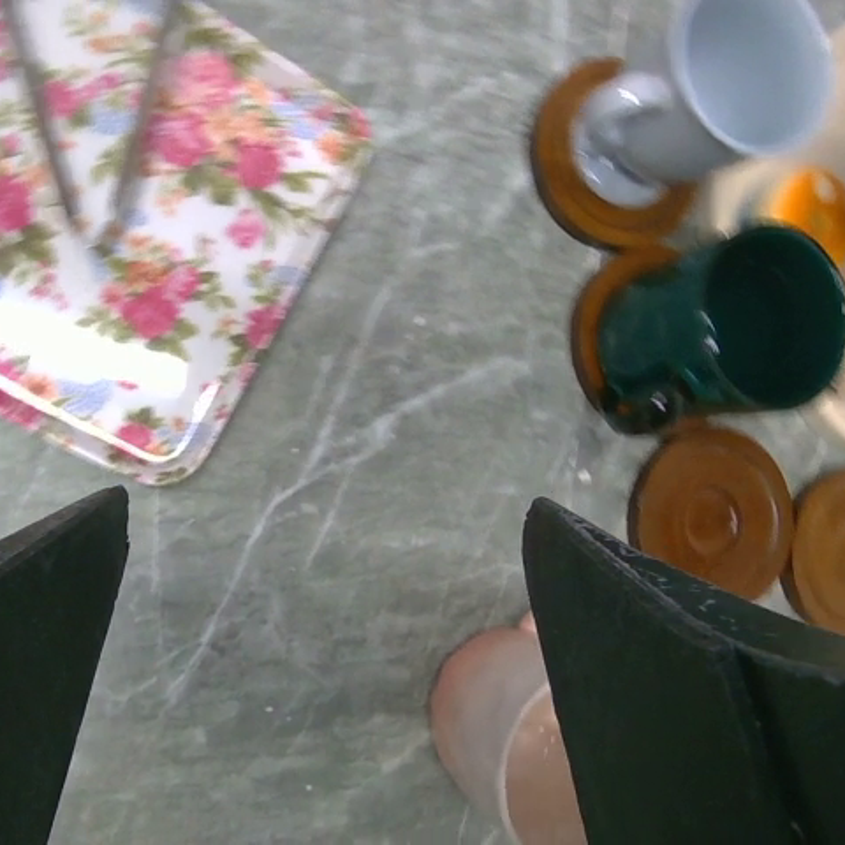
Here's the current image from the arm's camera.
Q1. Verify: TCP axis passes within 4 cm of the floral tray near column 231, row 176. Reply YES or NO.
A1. NO

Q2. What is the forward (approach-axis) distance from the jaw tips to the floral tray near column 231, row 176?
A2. 228 mm

